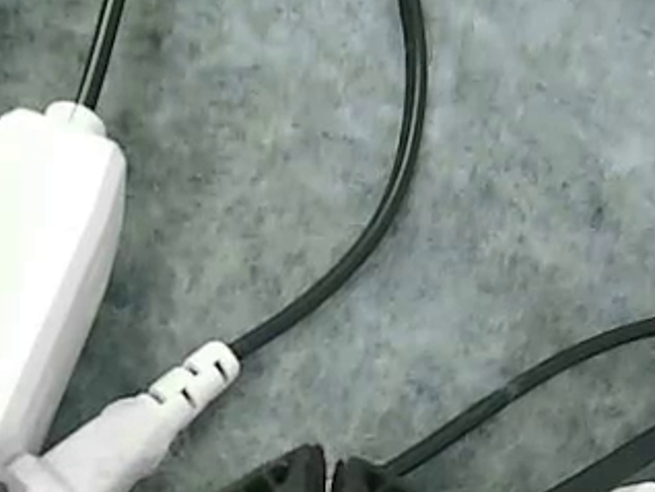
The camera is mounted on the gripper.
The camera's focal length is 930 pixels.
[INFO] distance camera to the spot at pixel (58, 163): 13.8 cm
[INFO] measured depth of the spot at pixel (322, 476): 12.6 cm
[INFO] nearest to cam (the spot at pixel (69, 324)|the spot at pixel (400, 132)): the spot at pixel (69, 324)
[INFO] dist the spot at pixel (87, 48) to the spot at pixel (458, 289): 8.0 cm
